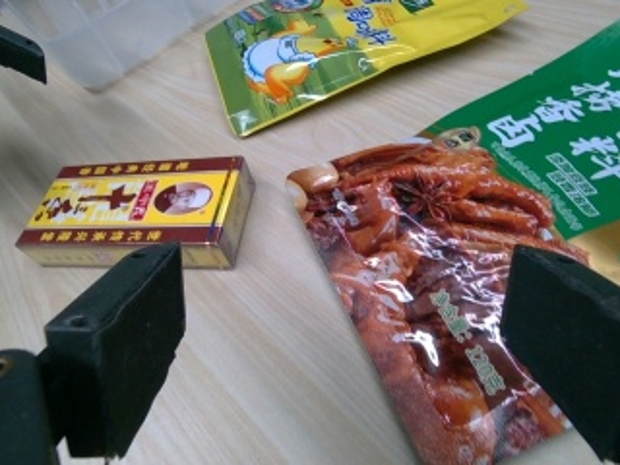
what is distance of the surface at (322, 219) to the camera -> 21.3 cm.
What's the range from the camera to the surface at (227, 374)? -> 18.3 cm.
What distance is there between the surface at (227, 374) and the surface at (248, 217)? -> 8.7 cm.
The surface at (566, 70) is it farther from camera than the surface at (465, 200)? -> Yes.
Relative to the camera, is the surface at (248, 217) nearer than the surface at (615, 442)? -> No.
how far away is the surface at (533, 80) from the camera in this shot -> 24.2 cm.
